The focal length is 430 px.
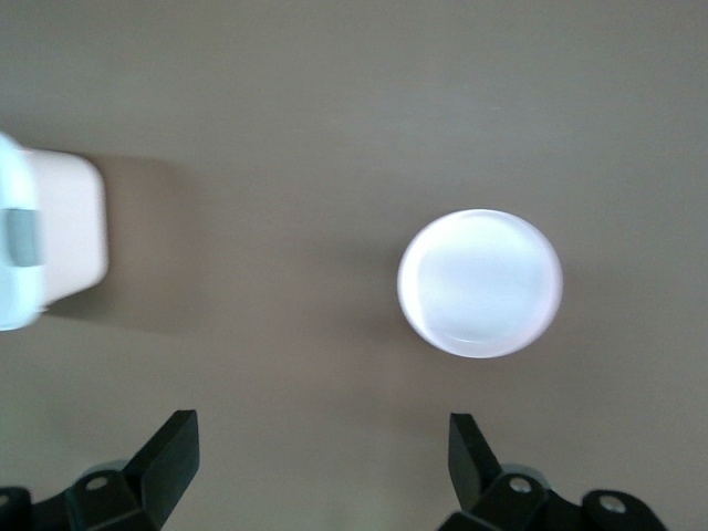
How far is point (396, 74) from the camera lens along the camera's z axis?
50.8cm

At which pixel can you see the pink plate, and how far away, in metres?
(480, 283), 0.525 metres

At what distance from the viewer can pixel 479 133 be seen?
0.502 meters

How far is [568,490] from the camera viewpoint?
55.4cm

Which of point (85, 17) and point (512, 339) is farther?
point (85, 17)

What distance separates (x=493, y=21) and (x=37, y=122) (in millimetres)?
642

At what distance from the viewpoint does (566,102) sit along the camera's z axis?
0.477 m

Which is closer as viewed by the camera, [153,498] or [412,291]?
[153,498]

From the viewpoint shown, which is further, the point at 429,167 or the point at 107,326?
the point at 107,326

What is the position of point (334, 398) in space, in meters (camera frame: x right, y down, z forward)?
(-0.031, 0.185, 0.601)

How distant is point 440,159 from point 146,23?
428mm

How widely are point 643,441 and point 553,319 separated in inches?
7.50

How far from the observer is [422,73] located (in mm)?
503

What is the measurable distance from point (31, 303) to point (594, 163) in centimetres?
67.7

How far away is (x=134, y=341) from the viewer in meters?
0.654

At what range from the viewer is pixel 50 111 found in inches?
24.13

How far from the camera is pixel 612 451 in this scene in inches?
21.04

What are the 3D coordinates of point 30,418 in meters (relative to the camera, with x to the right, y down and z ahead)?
(-0.560, 0.260, 0.728)
